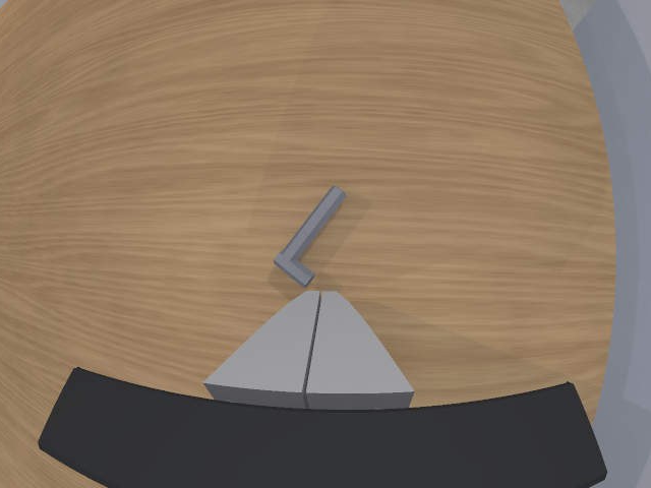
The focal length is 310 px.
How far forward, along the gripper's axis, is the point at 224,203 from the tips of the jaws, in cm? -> 3.1 cm.
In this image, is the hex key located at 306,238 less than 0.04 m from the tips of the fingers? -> Yes.
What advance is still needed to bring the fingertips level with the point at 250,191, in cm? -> 3.4 cm.
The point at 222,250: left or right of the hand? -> Left.
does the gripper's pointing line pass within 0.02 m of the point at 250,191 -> No.
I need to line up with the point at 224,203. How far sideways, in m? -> Left 0.046 m.
